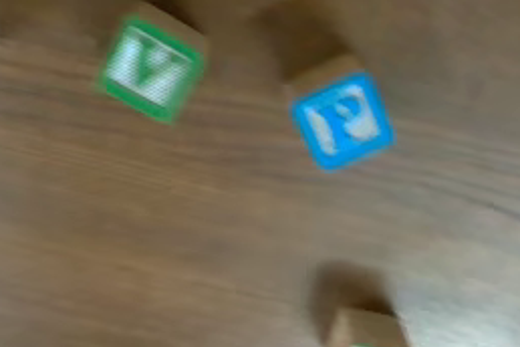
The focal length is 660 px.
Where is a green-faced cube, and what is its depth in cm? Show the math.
Position in the image: (158, 57)
Edge pixels: (115, 41), (195, 85)
Size in the image = sqrt((195 - 115)^2 + (85 - 41)^2) = 91 px
Real size: about 3.2 cm
Distance from the camera = focal length * real size / size in the image = 660 * 3.2 / 91 = 23.2 cm
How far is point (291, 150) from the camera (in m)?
0.284
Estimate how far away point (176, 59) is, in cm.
23.6
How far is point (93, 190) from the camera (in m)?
0.291
